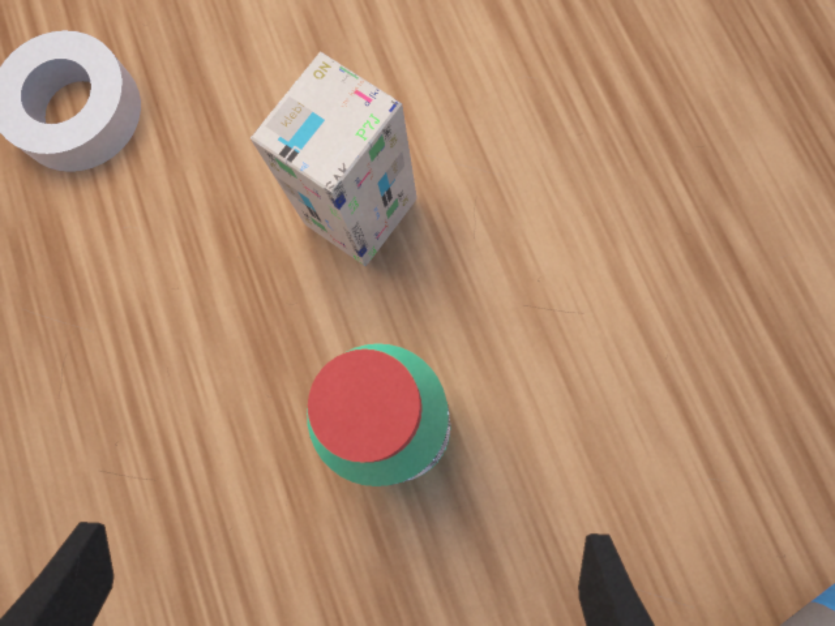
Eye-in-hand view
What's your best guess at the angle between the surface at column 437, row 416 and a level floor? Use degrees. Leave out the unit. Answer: 67
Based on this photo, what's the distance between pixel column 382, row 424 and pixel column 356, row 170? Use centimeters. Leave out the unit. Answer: 8.8
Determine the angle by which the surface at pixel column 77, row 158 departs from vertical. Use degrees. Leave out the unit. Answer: 0
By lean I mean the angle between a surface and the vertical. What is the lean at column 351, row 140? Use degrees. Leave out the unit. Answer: 90
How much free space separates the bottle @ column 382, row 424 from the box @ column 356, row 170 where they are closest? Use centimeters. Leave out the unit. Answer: 4.8
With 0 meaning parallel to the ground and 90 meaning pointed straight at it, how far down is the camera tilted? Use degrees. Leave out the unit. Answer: 77
